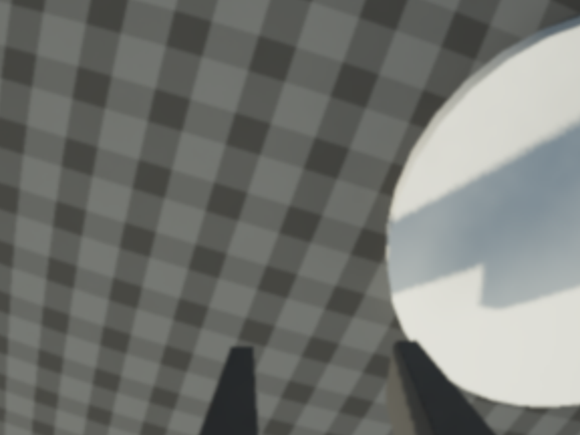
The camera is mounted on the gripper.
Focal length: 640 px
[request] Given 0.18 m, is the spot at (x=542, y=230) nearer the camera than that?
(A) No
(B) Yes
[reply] B
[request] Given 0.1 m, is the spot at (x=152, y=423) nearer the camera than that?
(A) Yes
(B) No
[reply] B
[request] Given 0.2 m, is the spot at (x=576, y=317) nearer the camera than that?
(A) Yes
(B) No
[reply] A
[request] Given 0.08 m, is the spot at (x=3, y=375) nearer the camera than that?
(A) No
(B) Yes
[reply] A
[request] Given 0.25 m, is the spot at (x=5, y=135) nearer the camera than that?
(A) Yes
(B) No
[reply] A
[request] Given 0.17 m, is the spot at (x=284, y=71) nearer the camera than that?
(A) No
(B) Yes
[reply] B
